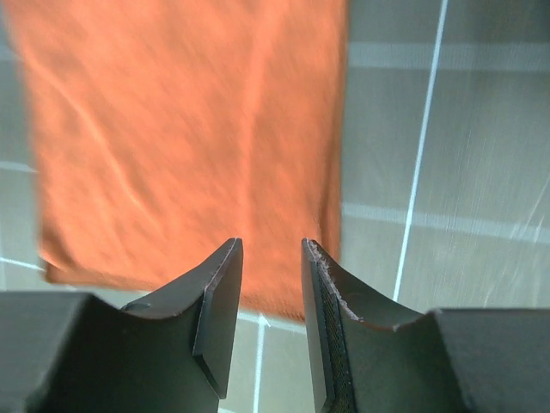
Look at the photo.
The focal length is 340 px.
Q: I want to know how far the point at column 379, row 240 is from the camera. Use millimetres. Format: JSON
A: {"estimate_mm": 252}
Q: Does the point at column 312, row 342 fall at a range of less than 190 millimeters from the camera? Format: JSON
A: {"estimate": true}
Q: Is the point at column 452, row 60 nearer to the point the photo was taken from than the point at column 255, row 81? Format: JSON
A: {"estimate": true}
Q: Say which is nearer to the lens: the point at column 139, row 354 or the point at column 385, row 76. Format: JSON
A: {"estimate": "point at column 139, row 354"}
Q: Using depth, how far is the point at column 139, row 354 from the point at column 312, row 342, in millimetres? Format: JSON
A: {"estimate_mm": 74}
Q: Checking: how far is the point at column 48, row 286 from my camera right now, in millimetres? Format: JSON
A: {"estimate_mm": 366}
